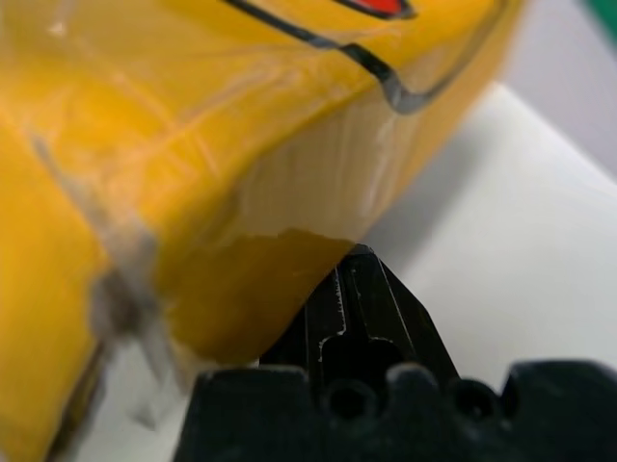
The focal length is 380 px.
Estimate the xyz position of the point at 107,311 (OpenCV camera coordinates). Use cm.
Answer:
(-4.3, 1.8, 8.4)

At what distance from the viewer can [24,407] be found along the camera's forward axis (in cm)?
9.9

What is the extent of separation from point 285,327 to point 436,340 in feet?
0.094

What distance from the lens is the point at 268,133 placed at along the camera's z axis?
7.4 cm

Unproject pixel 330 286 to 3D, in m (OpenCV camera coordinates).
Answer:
(0.005, 0.011, 0.075)

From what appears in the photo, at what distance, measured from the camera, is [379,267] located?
8.0 cm

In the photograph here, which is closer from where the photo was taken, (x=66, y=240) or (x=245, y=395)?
(x=245, y=395)

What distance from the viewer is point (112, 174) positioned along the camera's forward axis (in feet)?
0.294

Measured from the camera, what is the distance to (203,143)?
0.075m

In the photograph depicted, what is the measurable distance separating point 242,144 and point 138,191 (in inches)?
0.94

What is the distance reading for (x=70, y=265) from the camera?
0.080 meters

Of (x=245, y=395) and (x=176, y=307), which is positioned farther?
(x=176, y=307)

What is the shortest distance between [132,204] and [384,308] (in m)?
0.053

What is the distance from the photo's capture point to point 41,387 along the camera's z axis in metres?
0.099

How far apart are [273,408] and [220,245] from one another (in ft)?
0.114

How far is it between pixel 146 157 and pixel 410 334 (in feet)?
0.215

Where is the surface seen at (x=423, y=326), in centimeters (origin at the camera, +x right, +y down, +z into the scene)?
(2.2, 1.7, 6.8)

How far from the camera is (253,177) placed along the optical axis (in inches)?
2.84

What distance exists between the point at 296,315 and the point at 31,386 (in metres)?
0.078

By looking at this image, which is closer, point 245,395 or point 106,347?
point 245,395

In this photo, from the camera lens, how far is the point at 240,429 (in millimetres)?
51
